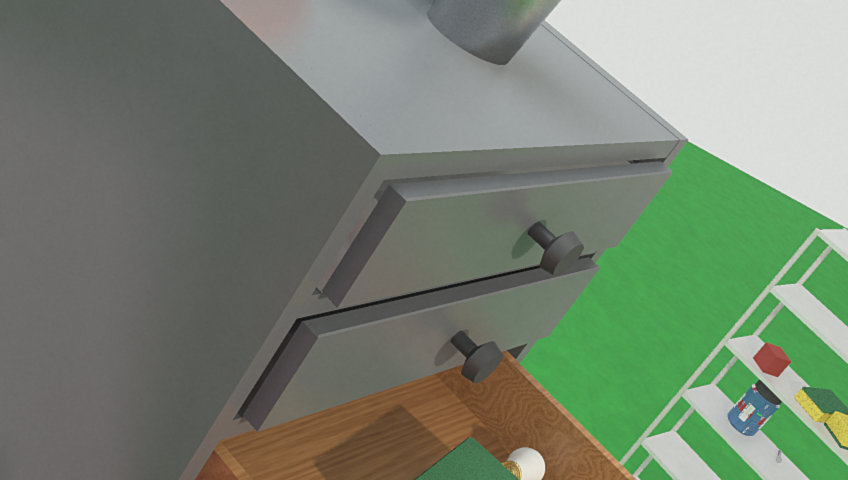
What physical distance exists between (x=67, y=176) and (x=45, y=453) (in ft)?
0.51

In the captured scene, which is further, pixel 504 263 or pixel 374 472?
pixel 374 472

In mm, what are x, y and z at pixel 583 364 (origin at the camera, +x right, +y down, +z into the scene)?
(439, 343, 3315)

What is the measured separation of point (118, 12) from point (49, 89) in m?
0.07

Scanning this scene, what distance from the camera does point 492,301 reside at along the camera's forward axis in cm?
72.0

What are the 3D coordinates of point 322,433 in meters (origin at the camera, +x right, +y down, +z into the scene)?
(-0.065, 0.125, 0.775)

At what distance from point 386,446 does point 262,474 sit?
113 mm

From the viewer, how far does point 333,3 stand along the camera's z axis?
64.7 cm

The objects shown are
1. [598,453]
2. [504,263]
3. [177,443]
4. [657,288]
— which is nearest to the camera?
[177,443]

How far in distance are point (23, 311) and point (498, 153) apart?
27.6 centimetres

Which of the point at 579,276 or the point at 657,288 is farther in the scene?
the point at 657,288

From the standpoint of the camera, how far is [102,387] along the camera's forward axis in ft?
2.07

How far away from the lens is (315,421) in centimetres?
78.1

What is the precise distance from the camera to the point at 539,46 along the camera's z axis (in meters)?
0.80

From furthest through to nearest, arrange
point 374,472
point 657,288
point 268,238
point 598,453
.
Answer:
point 657,288 → point 598,453 → point 374,472 → point 268,238

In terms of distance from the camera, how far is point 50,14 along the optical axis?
0.63m

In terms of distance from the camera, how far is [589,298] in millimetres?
3693

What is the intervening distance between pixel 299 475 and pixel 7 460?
169mm

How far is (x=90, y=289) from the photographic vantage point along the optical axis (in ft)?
2.07

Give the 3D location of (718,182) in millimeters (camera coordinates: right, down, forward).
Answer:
(1348, -263, 5509)

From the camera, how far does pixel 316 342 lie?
57.8cm

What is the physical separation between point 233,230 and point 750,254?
14.965 ft
